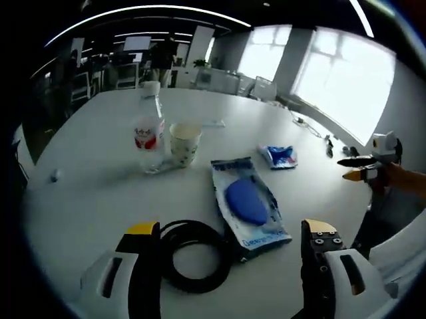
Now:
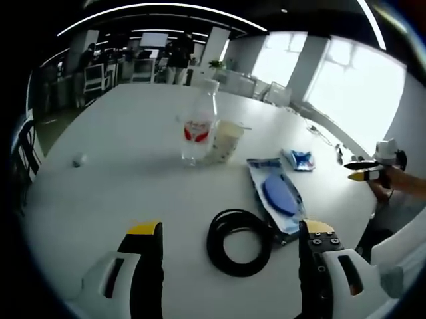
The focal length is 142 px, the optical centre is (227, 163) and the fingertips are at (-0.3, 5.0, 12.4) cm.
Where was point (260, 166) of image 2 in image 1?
[226, 168]
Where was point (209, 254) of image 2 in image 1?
[162, 267]
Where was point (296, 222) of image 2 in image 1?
[267, 232]
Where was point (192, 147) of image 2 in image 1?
[145, 154]
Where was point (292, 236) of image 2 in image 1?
[256, 250]
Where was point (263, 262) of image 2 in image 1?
[222, 277]
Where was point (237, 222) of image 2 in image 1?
[187, 235]
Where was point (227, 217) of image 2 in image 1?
[177, 229]
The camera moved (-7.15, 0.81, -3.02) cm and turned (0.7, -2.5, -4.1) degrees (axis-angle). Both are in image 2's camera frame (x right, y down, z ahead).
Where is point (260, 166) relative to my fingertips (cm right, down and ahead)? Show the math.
Match in image 1: (226, 168)
Lens distortion: small
Without the rotation = (226, 168) rotated by (-0.7, 2.5, 4.1) degrees = (232, 170)
Shift in x = 232 - 260 = -28 px
Pixels from centre = 232 - 227 = 5 px
Depth = (focal length × move right - pixels from centre × move ahead) / shift = (142 × (-7.15) - 5 × (-3.02)) / (-28) = (-1015.3 - (-15.1)) / (-28) = -1000.2 / (-28) = 35.7 cm
Right of the camera ≈ 8.6 cm
Down from the camera ≈ 0.7 cm
Offset = (right, down, depth) - fingertips = (8.6, 0.7, 35.7) - (-0.3, 5.0, 12.4) = (8.9, -4.3, 23.3) cm
Would closing now pinch that exact spot? no
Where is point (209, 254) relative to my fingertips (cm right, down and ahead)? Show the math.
Match in image 1: (162, 267)
Lens distortion: too large to triangulate
Depth ≈ 16.8 cm
Right of the camera ≈ -2.5 cm
Down from the camera ≈ 12.7 cm
Offset = (right, down, depth) - fingertips = (-2.5, 12.7, 16.8) - (-0.3, 5.0, 12.4) = (-2.2, 7.7, 4.4) cm
Would closing now pinch that exact spot? no
